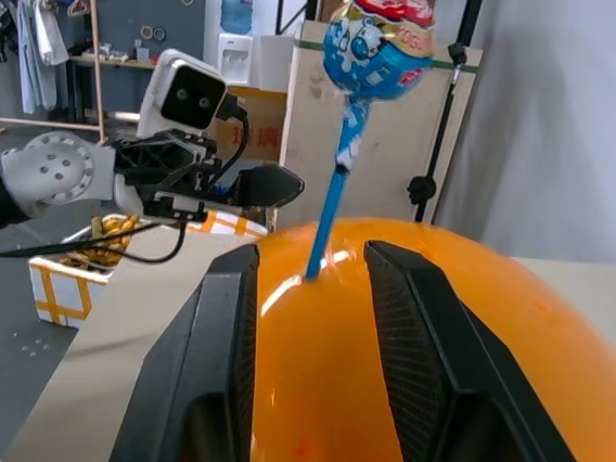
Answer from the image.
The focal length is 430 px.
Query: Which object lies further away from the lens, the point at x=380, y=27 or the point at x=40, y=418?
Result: The point at x=40, y=418, I'd say.
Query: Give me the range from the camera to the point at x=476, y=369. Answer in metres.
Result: 0.063m, roughly.
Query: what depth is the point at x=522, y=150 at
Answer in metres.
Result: That's 1.069m.
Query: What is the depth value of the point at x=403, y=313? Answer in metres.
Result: 0.076m from the camera.
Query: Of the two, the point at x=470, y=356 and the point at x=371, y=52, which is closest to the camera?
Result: The nearer one is the point at x=470, y=356.
